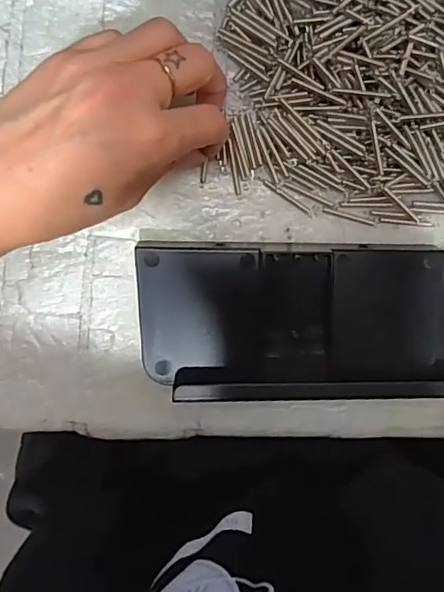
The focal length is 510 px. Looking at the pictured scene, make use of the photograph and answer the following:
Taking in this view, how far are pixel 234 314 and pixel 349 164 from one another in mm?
104

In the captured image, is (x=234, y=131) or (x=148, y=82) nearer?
(x=148, y=82)

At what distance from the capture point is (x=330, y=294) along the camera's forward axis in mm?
277

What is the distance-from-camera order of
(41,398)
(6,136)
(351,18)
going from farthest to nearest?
(41,398), (351,18), (6,136)

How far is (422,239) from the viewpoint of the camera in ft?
0.959

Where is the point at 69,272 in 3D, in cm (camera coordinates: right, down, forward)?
(-8.2, -1.4, 28.6)

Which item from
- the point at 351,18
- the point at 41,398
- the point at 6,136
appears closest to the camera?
the point at 6,136

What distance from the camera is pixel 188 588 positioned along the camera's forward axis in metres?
0.220

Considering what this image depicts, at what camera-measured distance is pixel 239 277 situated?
0.275m

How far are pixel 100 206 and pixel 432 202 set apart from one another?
0.618 ft

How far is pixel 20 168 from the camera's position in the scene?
7.96 inches

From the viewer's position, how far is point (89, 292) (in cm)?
28.7

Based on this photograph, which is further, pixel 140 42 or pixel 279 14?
pixel 279 14

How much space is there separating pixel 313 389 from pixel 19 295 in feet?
0.543

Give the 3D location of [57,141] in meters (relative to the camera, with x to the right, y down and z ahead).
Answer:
(-0.065, -0.062, 0.202)

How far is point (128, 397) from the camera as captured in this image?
11.55 inches

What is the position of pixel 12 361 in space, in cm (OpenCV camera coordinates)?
(-10.9, 3.2, 28.5)

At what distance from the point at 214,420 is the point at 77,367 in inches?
3.13

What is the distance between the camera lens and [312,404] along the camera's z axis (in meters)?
0.302

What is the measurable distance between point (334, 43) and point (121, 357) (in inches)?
8.01

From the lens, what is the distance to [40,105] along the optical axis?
0.206m

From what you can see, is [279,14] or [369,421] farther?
[369,421]

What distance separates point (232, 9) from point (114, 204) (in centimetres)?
13.6
